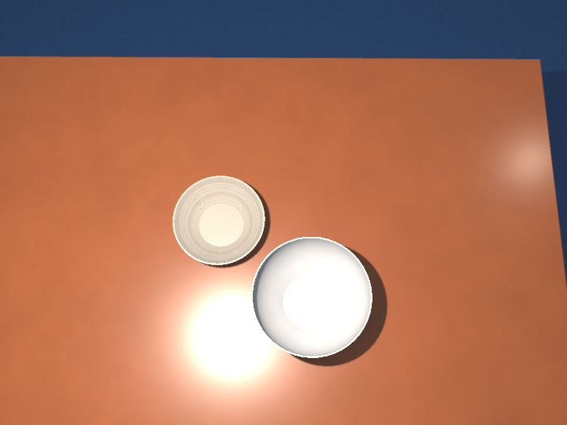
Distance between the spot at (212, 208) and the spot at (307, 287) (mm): 155 mm
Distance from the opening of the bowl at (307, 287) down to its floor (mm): 61 mm
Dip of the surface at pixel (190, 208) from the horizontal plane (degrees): 42 deg
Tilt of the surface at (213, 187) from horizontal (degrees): 44 deg
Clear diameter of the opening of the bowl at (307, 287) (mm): 129 mm
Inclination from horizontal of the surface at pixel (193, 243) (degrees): 42 deg
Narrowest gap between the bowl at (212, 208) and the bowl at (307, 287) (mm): 31 mm
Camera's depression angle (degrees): 74 deg
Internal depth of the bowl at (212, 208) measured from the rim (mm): 25 mm
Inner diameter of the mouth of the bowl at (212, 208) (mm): 108 mm
